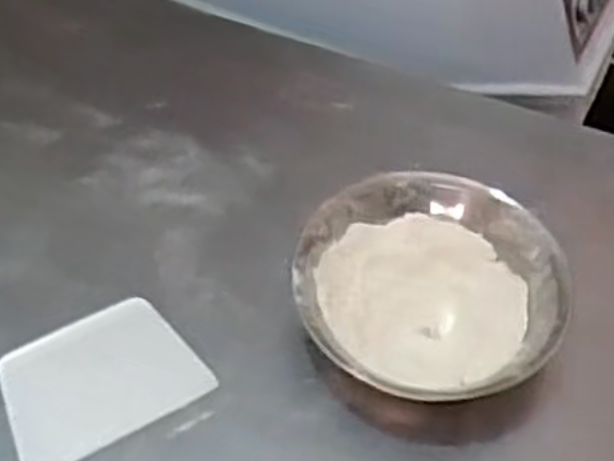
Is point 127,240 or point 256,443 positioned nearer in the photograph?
point 256,443

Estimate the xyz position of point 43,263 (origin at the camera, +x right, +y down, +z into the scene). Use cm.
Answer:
(-19.5, 2.4, 72.6)

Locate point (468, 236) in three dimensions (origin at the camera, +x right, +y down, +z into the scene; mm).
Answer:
(123, 5, 726)

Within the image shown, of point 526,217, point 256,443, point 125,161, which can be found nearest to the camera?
point 256,443

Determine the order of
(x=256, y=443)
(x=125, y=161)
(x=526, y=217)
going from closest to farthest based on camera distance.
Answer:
(x=256, y=443)
(x=526, y=217)
(x=125, y=161)

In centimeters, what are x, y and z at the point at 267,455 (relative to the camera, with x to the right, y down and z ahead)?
(-2.6, 14.6, 63.1)

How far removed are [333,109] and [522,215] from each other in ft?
0.701

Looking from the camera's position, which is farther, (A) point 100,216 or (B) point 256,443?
(A) point 100,216

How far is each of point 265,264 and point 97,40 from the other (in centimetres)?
31.1

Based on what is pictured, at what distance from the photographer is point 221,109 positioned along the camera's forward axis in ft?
2.759

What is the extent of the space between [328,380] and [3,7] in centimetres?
48.9

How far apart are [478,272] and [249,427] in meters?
0.205

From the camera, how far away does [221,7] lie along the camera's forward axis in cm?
111.5

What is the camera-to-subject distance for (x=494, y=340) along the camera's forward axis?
680mm

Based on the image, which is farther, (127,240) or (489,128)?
(489,128)

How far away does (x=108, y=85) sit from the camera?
85.4cm

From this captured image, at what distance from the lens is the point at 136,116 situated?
0.831m

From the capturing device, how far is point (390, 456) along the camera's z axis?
63.5cm

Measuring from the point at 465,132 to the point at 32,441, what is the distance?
1.378 feet

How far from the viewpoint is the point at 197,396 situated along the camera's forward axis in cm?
65.5

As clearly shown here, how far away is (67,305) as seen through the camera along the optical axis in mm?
703

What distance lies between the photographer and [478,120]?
0.815m

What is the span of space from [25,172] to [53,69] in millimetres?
120
